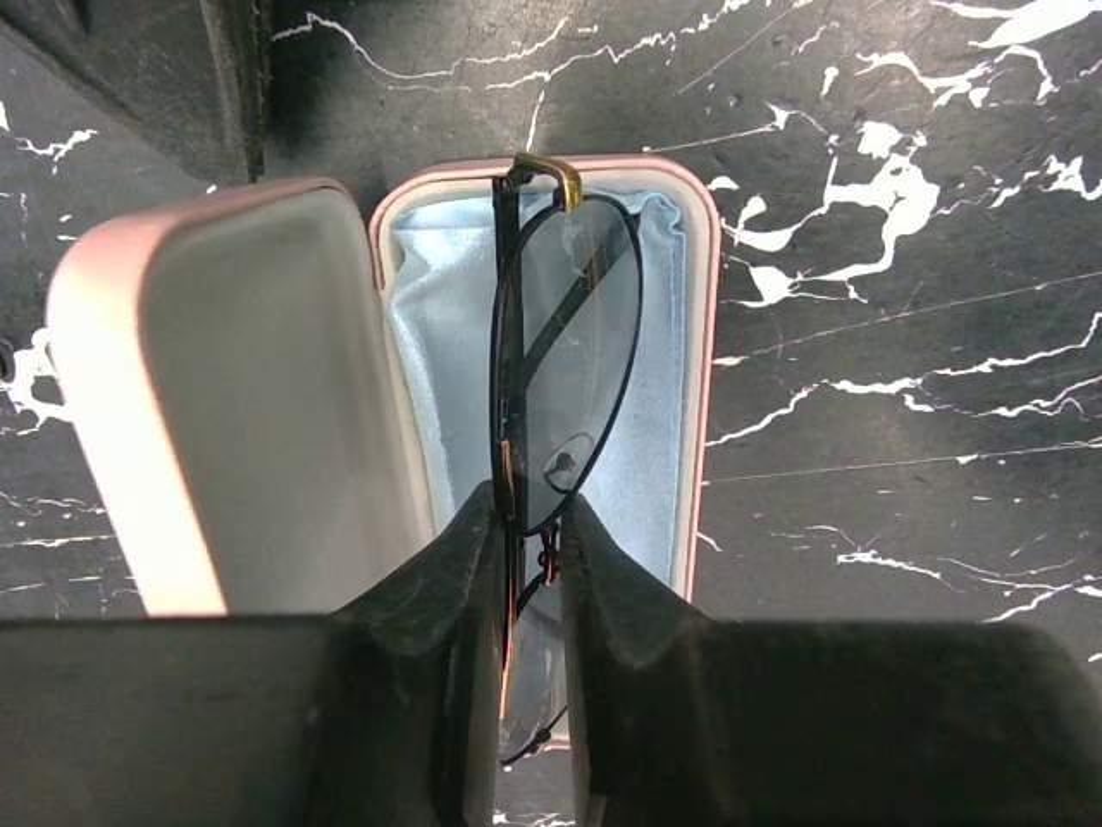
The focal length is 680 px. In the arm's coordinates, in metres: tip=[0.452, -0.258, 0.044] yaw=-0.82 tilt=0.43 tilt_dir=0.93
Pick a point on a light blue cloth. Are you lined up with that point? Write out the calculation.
Light blue cloth: pixel (441, 297)
Going straight down, the gripper lands at: (530, 503)
Error right in the image: about -0.022 m
Error up in the image: about 0.040 m
Image right, in the arm's axes = (cos(yaw), sin(yaw)) = (cos(-0.82), sin(-0.82)) = (0.682, -0.731)
Image up, in the arm's axes = (-sin(yaw), cos(yaw)) = (0.731, 0.682)
Move = error right * image right + error up * image up = -0.022 * (0.682, -0.731) + 0.040 * (0.731, 0.682) = (0.014, 0.043) m
New position = tip + move = (0.452, -0.258) + (0.014, 0.043) = (0.466, -0.215) m
Length of the move = sqrt(0.014^2 + 0.043^2) = 0.045 m
Lined up (within 0.02 m)? 0.045 >= 0.02, so no
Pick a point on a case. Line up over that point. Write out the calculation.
Case: pixel (238, 388)
Going straight down, the gripper lands at: (530, 503)
Error right in the image: about -0.040 m
Error up in the image: about 0.042 m
Image right, in the arm's axes = (cos(yaw), sin(yaw)) = (cos(-0.82), sin(-0.82)) = (0.682, -0.731)
Image up, in the arm's axes = (-sin(yaw), cos(yaw)) = (0.731, 0.682)
Move = error right * image right + error up * image up = -0.040 * (0.682, -0.731) + 0.042 * (0.731, 0.682) = (0.003, 0.058) m
New position = tip + move = (0.452, -0.258) + (0.003, 0.058) = (0.455, -0.200) m
Length of the move = sqrt(0.003^2 + 0.058^2) = 0.058 m
Lined up to begin with (within 0.02 m)? 0.058 >= 0.02, so no
